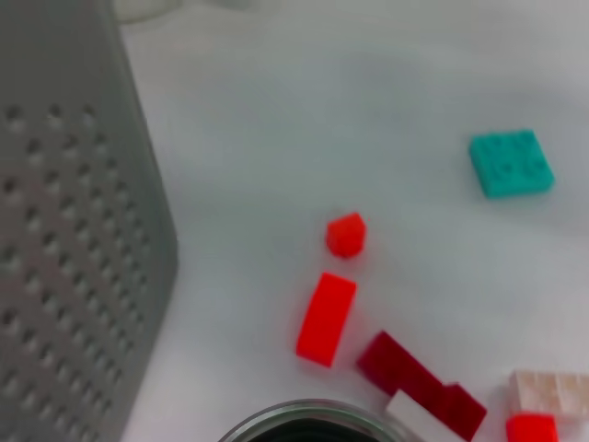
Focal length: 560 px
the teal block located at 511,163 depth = 27 centimeters
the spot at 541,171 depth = 27 centimeters
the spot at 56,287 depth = 14 centimeters
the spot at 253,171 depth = 29 centimeters
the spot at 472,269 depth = 26 centimeters
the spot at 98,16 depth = 14 centimeters
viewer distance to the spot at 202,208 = 27 centimeters
